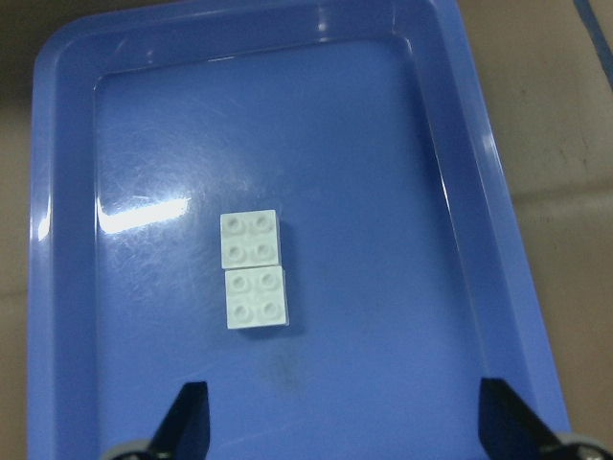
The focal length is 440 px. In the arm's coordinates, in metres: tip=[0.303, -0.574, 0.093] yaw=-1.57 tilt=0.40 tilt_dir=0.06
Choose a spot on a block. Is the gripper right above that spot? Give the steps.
Block: pixel (256, 302)
Where the gripper would land: (336, 384)
Gap right in the picture ≈ -0.042 m
Gap up in the picture ≈ 0.044 m
Picture right, in the arm's axes = (cos(yaw), sin(yaw)) = (cos(-1.57), sin(-1.57)) = (0.001, -1.000)
Picture up, in the arm's axes = (-sin(yaw), cos(yaw)) = (1.000, 0.001)
Move = gap right × picture right + gap up × picture up = -0.042 × (0.001, -1.000) + 0.044 × (1.000, 0.001) = (0.044, 0.042) m
Goal = tip + move = (0.303, -0.574) + (0.044, 0.042) = (0.347, -0.532) m
Length of the move = √(0.044² + 0.042²) = 0.061 m
Lined up (within 0.02 m)? 0.061 ≥ 0.02, so no
